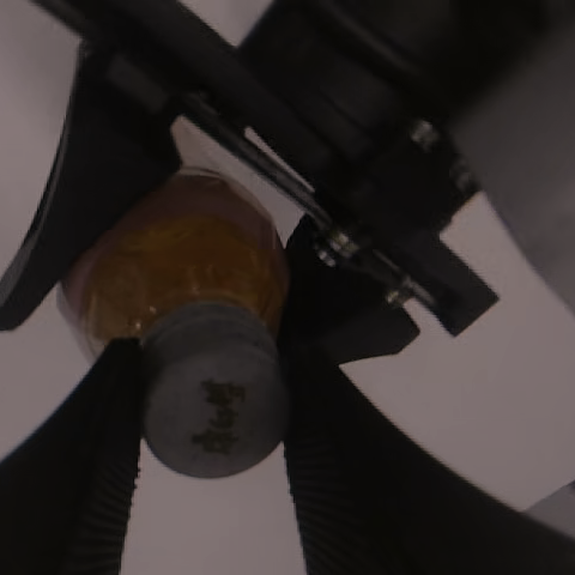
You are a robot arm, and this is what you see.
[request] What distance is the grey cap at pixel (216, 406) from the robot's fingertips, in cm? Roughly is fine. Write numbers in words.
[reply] Two centimetres
